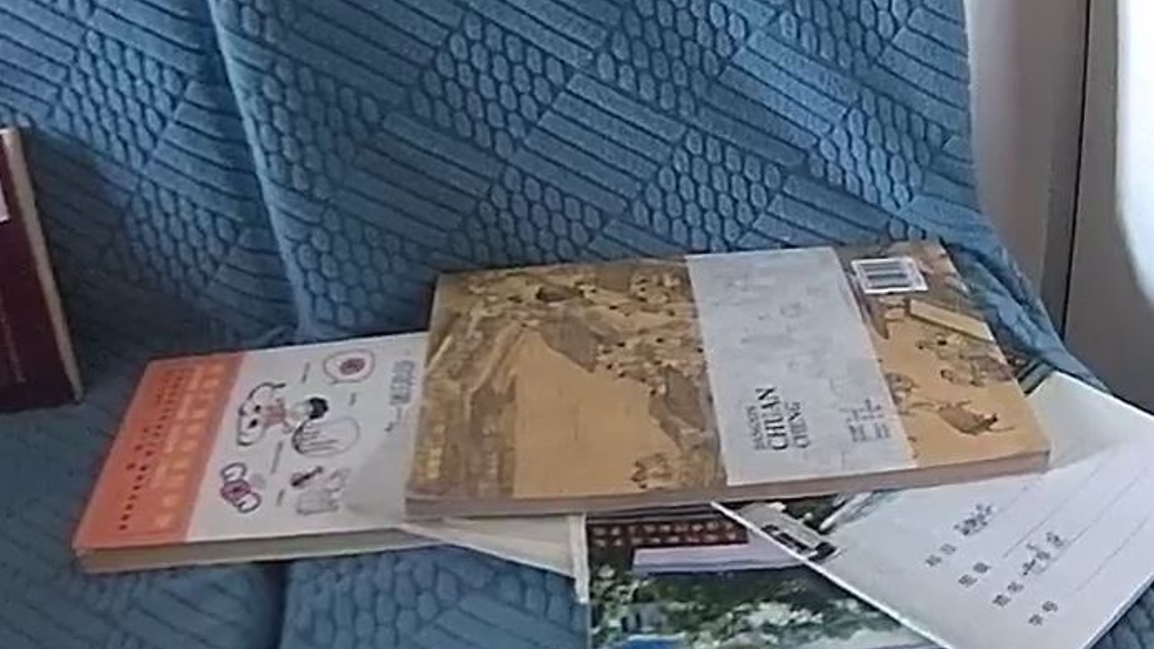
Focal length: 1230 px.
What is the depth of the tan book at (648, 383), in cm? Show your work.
True size ≈ 25.1 cm
Opposite edges: (421, 400), (1003, 358)
Size in the image = sqrt((1003 - 421)^2 + (400 - 358)^2) = 584 px
Distance from the camera = focal length * true size / size in the image = 1230 * 25.1 / 584 = 52.9 cm
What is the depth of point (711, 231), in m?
0.600
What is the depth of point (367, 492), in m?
0.514
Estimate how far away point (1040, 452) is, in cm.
44.8
